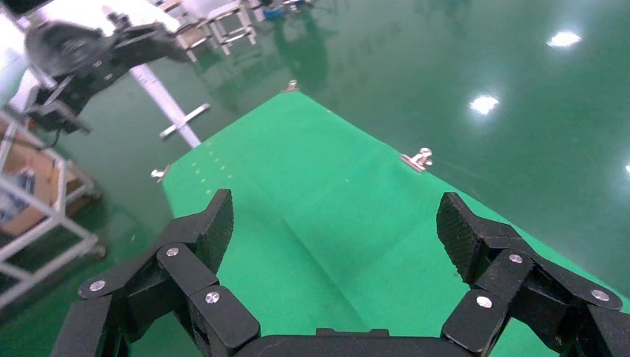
Depth comparison of pixel (373,268) and pixel (244,192): the farther is pixel (244,192).
The estimated depth of pixel (249,213) from the camera is 91 cm.
In this photo, of pixel (328,283) and pixel (169,40), the more distant one is pixel (328,283).
Seen from the camera, of pixel (433,248) and pixel (305,167) the further one is pixel (305,167).
